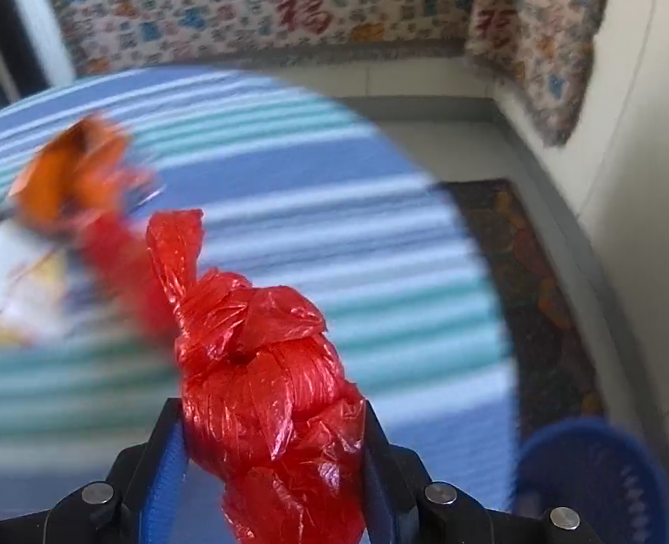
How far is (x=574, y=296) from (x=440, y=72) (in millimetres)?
611

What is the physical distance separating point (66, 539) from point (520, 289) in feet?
2.78

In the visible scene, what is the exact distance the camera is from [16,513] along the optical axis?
0.13m

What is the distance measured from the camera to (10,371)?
17.6cm

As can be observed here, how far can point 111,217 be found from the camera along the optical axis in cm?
20.3

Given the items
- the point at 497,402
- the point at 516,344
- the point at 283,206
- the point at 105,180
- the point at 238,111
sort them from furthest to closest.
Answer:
the point at 516,344 → the point at 238,111 → the point at 283,206 → the point at 105,180 → the point at 497,402

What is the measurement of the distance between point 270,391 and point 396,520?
48 mm

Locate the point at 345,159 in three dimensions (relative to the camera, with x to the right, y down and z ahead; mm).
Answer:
(9, -76, 287)

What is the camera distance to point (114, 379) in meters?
0.18

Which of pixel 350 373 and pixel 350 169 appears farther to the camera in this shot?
pixel 350 169

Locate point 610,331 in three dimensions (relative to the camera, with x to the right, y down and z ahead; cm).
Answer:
(56.2, 10.5, 73.2)

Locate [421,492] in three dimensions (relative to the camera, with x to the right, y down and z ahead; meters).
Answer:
(0.019, 0.044, 0.079)

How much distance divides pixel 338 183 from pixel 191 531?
0.21 meters

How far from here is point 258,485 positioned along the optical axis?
3.67 inches

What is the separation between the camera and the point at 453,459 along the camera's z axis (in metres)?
0.16

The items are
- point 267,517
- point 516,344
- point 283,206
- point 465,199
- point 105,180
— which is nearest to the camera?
point 267,517

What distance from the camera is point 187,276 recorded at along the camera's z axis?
133 millimetres

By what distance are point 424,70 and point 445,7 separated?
180 millimetres

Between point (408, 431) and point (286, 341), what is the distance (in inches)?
3.21

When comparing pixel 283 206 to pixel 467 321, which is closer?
pixel 467 321

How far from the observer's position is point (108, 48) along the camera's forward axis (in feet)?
2.58

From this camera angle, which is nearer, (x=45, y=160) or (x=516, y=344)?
(x=45, y=160)

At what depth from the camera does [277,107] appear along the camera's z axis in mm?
332
